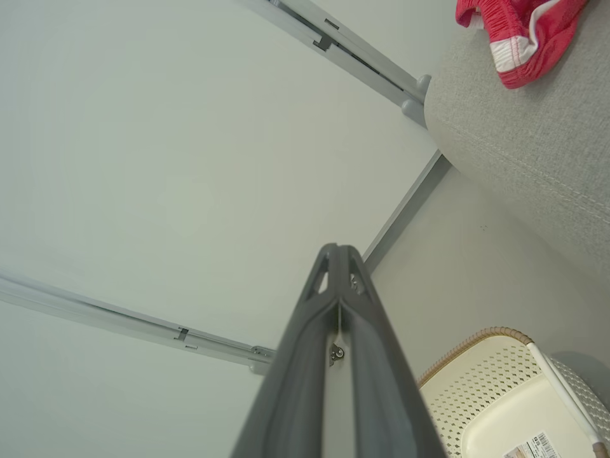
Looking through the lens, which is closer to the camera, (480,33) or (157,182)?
(480,33)

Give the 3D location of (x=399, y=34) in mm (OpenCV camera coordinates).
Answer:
(219, -449, 696)

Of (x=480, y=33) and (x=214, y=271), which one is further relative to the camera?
(x=214, y=271)

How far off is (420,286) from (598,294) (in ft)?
1.318

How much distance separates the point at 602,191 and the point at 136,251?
3.402 ft

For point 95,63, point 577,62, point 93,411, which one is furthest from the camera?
point 93,411

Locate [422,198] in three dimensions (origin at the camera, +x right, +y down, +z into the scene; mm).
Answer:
(358, -93, 925)

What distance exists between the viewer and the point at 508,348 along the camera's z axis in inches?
16.16

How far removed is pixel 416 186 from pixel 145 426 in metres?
1.008

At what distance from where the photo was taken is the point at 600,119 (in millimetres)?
183

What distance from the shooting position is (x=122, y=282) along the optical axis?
3.291 feet

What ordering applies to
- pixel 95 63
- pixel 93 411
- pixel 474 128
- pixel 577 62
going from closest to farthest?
pixel 577 62 → pixel 474 128 → pixel 95 63 → pixel 93 411

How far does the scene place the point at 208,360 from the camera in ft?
3.274

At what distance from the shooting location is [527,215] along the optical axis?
0.275 m

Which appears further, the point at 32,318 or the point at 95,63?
the point at 32,318

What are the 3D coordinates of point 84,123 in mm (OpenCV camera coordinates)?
(-530, -254, 773)

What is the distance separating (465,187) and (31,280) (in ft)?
4.248

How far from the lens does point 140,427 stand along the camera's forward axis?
0.868 metres

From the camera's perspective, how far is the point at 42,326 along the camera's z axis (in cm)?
87.3

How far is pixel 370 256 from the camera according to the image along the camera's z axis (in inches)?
40.12

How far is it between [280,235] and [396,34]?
0.602 meters

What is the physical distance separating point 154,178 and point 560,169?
2.851 ft

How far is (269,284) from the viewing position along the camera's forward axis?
1035 millimetres
